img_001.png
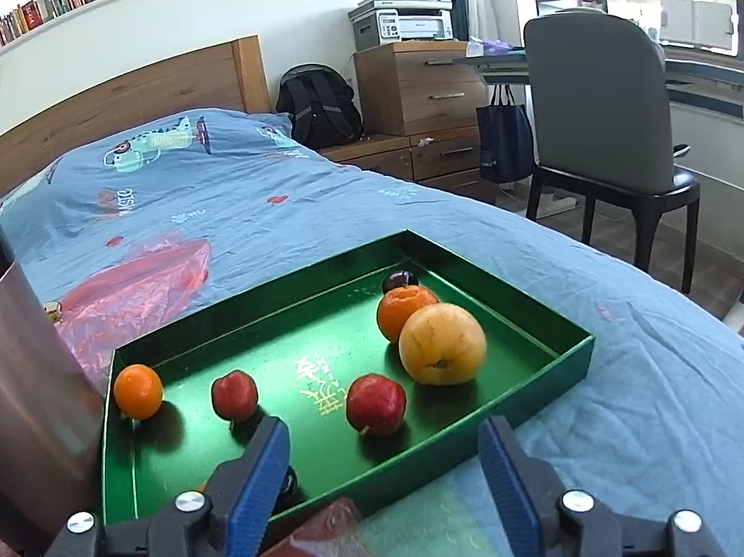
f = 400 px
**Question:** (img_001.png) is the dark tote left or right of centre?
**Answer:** right

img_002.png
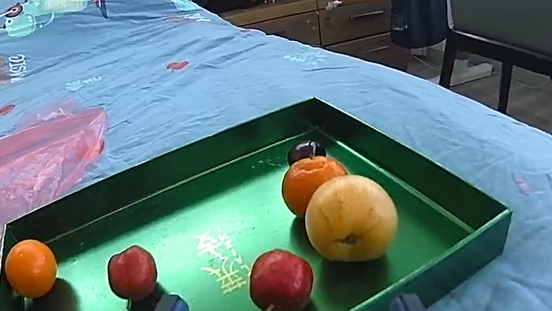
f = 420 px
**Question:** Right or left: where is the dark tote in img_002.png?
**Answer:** right

